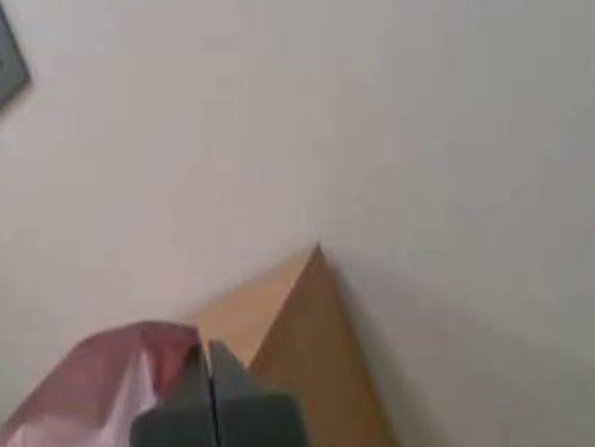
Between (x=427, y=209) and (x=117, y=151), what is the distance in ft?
0.971

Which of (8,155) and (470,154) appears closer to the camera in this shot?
(470,154)

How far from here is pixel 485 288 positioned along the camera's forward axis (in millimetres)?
586

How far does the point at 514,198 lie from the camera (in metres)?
0.567

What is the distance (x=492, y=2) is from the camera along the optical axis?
21.39 inches

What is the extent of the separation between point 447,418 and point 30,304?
0.448 meters

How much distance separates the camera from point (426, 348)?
1.992 feet

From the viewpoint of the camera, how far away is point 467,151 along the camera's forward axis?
56.8cm

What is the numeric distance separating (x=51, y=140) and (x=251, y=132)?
8.60 inches

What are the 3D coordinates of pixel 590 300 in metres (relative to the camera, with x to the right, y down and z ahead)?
(0.228, 0.048, 0.570)

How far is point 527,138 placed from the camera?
55.6 centimetres

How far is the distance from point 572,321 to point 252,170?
0.924ft

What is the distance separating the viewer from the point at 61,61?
25.12 inches

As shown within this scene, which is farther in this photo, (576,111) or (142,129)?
(142,129)

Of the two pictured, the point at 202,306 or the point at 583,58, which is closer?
the point at 583,58

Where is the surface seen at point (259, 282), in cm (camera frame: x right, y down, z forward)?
(-3.7, 4.0, 60.3)

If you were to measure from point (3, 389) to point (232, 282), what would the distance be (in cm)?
32.5

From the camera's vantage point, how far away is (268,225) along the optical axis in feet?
2.033

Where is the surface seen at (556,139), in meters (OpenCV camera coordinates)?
(0.194, -0.047, 0.552)

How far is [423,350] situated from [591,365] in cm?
12.9

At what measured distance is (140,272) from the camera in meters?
0.662
